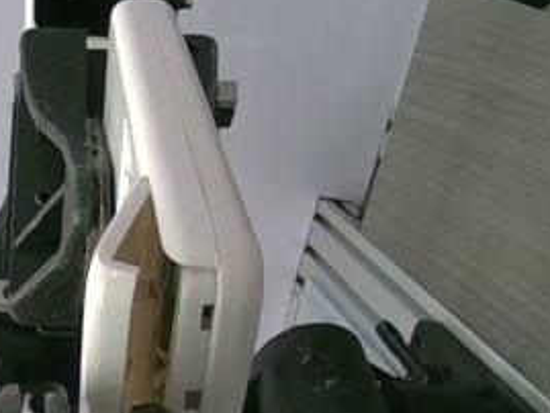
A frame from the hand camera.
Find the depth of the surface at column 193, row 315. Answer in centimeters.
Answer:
13.2 cm
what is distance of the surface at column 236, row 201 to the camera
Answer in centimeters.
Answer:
14.5 cm
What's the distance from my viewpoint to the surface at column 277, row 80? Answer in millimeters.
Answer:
742 mm
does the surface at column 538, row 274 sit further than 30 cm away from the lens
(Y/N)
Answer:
Y
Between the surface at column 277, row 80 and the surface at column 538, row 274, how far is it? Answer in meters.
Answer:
0.300 m
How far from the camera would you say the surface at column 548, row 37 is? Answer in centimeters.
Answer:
54.2 cm
